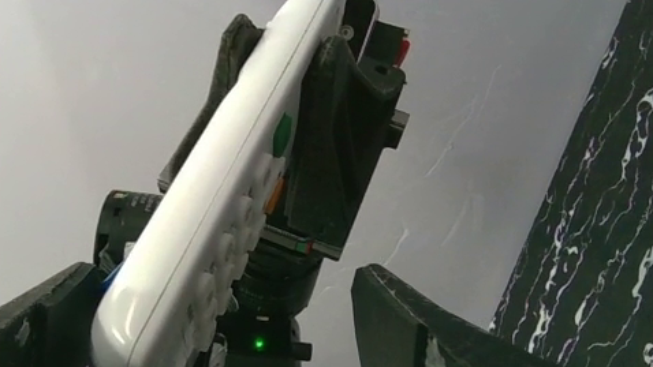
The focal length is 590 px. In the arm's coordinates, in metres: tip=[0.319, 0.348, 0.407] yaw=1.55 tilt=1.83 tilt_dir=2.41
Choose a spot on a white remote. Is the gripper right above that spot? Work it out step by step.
White remote: at (165, 300)
Spot straight below the gripper: (231, 278)
Offset right in the picture: about -0.001 m
Offset up in the picture: about -0.031 m
Picture right, in the arm's axes = (cos(yaw), sin(yaw)) = (cos(1.55), sin(1.55)) = (0.021, 1.000)
Picture up, in the arm's axes = (-sin(yaw), cos(yaw)) = (-1.000, 0.021)
Move = offset right * picture right + offset up * picture up = -0.001 * (0.021, 1.000) + (-0.031) * (-1.000, 0.021) = (0.031, -0.002) m
Goal = tip + move = (0.319, 0.348) + (0.031, -0.002) = (0.350, 0.346) m
Distance to move = sqrt(0.031^2 + (-0.002)^2) = 0.031 m
Lined up (within 0.02 m)? 0.031 >= 0.02, so no
